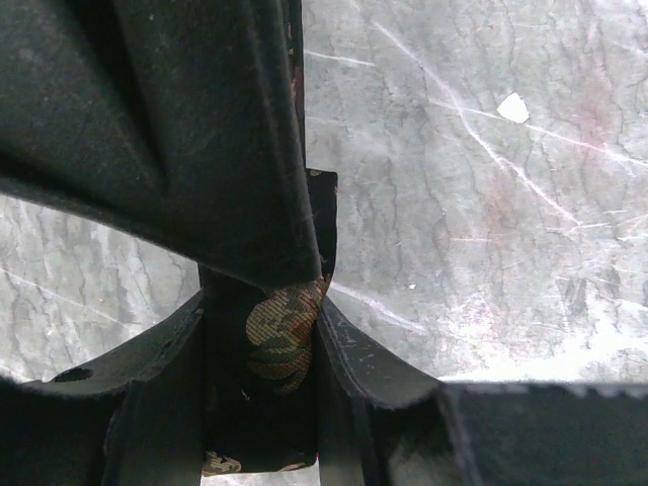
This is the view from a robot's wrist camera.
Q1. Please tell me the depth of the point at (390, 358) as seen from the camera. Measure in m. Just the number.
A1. 0.089

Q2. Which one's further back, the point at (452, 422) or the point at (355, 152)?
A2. point at (355, 152)

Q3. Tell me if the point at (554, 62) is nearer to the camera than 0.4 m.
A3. Yes

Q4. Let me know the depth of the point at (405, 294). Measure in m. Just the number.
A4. 0.154

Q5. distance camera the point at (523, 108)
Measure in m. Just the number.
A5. 0.154

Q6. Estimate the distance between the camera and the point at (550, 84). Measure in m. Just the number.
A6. 0.154

